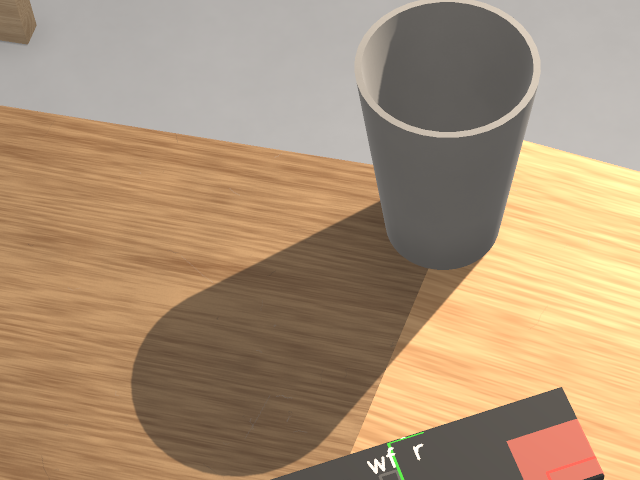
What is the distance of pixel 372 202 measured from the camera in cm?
75.6

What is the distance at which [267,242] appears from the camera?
2.445ft

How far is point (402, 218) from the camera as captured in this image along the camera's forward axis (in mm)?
702

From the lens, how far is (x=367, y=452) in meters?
0.633

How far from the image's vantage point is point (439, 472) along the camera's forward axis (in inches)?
24.65

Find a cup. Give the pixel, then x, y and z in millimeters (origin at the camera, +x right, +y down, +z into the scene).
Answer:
[445,91], at (58, -68, 714)

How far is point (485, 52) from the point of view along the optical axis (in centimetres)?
68.8

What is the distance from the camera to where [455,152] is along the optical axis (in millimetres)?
641

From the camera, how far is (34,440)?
69.0cm

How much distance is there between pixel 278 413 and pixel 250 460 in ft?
0.085

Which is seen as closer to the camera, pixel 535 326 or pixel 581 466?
pixel 581 466

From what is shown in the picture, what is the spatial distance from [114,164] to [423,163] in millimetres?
193

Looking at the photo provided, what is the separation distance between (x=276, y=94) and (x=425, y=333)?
121.0cm

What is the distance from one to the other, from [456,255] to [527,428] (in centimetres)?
11.2

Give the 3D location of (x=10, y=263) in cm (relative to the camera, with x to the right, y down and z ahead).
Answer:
(-14.9, 1.1, 74.5)

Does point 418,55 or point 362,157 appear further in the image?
point 362,157

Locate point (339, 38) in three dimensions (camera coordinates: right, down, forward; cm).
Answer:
(2.4, -25.3, 194.5)

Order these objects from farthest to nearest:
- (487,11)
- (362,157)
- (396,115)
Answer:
(362,157)
(396,115)
(487,11)
